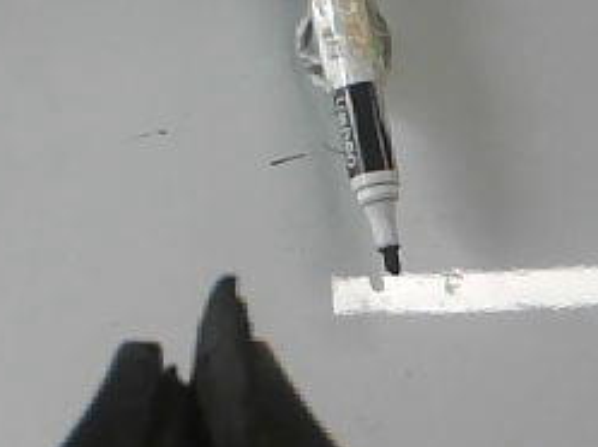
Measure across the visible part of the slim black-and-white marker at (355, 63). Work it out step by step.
Actual size ≈ 2.7 cm
Endpoints: (304, 66), (390, 61)
Apparent size = √((390 − 304)² + (66 − 61)²) = 86 px
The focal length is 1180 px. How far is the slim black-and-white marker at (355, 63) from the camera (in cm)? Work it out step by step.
Distance = focal length × actual size / apparent size = 1180 × 2.7 / 86 = 37.0 cm
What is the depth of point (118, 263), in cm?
37.5
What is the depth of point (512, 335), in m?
0.37
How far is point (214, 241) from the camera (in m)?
0.38
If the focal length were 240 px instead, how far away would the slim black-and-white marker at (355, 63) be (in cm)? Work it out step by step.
Distance = focal length × actual size / apparent size = 240 × 2.7 / 86 = 7.5 cm
